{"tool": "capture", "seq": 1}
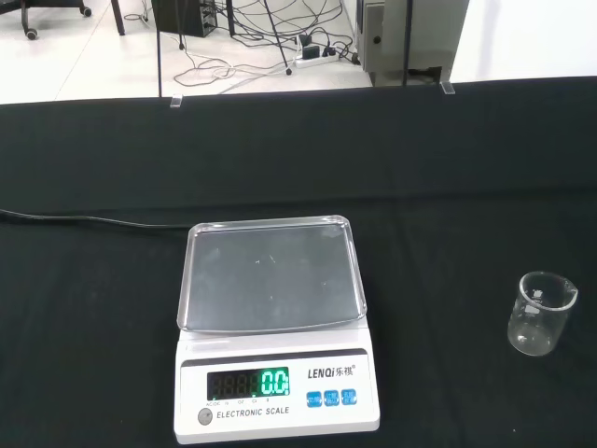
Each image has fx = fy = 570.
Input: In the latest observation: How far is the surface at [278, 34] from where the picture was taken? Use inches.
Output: About 125.2 in from the camera.
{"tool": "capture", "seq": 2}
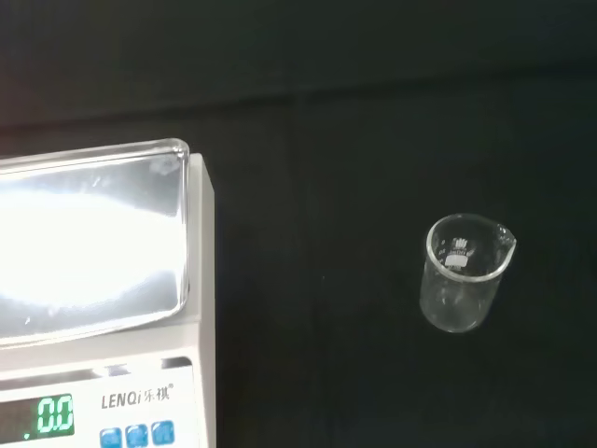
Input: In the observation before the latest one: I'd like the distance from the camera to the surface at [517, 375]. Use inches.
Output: Estimated at 23.0 in.
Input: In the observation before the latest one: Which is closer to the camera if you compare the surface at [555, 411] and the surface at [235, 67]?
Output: Going with the surface at [555, 411].
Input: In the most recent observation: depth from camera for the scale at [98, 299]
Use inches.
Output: Around 14.6 in.
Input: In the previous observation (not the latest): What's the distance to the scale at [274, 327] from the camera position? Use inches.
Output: It's roughly 21.9 in from the lens.
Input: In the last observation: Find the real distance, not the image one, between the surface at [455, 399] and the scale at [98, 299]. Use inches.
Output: Roughly 9.7 in in a straight line.
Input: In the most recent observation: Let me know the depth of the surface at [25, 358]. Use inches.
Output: Its depth is about 14.2 in.
